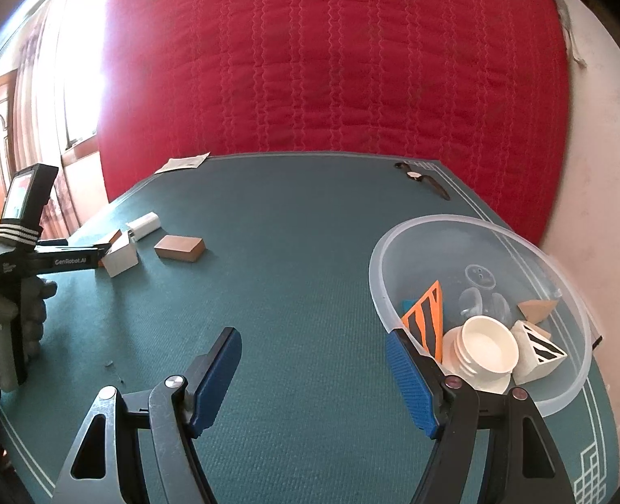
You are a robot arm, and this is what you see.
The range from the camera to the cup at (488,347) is 128 millimeters.
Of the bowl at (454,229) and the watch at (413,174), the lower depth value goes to the bowl.
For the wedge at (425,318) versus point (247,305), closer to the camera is the wedge at (425,318).
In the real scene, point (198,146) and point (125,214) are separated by 372 millimeters, point to point.
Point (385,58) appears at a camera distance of 463 millimeters.
